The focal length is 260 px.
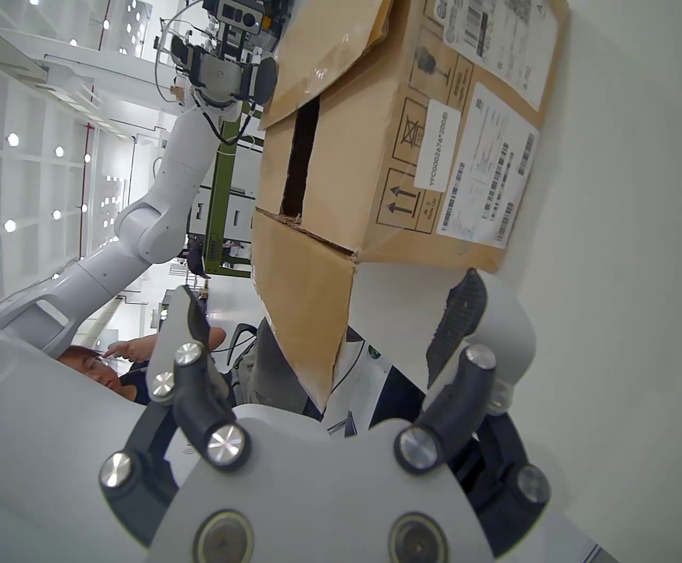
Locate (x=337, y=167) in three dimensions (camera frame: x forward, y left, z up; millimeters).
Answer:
(177, -4, 72)

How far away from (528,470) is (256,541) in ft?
0.220

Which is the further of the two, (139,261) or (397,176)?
(139,261)

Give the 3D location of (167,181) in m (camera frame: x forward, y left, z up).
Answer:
(0.488, 0.318, 0.176)

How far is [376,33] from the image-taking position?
131 mm

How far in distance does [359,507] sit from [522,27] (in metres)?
0.270

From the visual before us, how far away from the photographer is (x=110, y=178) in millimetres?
5358

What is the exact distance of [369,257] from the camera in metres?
0.155

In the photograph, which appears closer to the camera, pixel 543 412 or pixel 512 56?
pixel 512 56

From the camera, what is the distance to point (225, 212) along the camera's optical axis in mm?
936

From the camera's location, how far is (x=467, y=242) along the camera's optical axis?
0.622 ft

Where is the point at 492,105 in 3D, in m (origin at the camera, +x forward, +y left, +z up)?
(0.160, -0.109, 0.111)

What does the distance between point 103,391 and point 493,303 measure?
0.432 meters

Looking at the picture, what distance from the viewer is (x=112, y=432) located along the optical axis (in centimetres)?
25.7

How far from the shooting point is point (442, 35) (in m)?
0.131

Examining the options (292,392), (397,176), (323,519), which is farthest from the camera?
(292,392)

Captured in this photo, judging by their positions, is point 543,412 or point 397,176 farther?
point 543,412

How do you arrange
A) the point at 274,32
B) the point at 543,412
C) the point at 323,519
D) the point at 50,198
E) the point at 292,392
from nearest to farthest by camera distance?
the point at 323,519 < the point at 543,412 < the point at 292,392 < the point at 274,32 < the point at 50,198

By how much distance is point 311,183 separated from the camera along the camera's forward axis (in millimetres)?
211

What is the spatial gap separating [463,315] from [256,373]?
0.807m

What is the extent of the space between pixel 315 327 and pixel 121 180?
7305mm

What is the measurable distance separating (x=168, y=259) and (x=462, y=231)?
556mm

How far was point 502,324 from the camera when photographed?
7.7 centimetres
